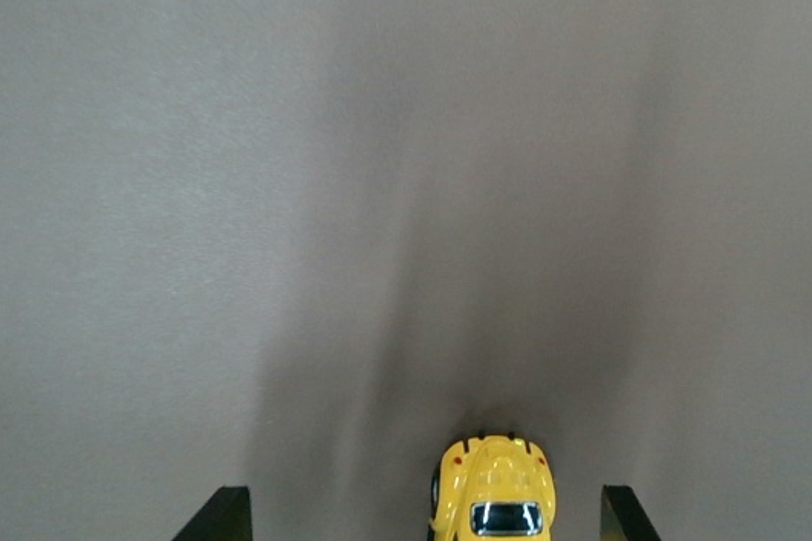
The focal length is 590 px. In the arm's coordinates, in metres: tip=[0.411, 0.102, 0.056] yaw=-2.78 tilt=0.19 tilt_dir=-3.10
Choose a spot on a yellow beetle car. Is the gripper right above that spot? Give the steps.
Yellow beetle car: pixel (493, 489)
Spot straight below the gripper: (407, 411)
Gap right in the picture ≈ 0.026 m
Gap up in the picture ≈ -0.017 m
Picture right, in the arm's axes = (cos(yaw), sin(yaw)) = (cos(-2.78), sin(-2.78)) = (-0.935, -0.354)
Picture up, in the arm's axes = (-sin(yaw), cos(yaw)) = (0.354, -0.935)
Move = gap right × picture right + gap up × picture up = 0.026 × (-0.935, -0.354) + (-0.017) × (0.354, -0.935) = (-0.030, 0.007) m
Target = tip + move = (0.411, 0.102) + (-0.030, 0.007) = (0.381, 0.109) m
Distance to move = √((-0.030)² + 0.007²) = 0.031 m
Lined up (within 0.02 m)? 0.031 ≥ 0.02, so no
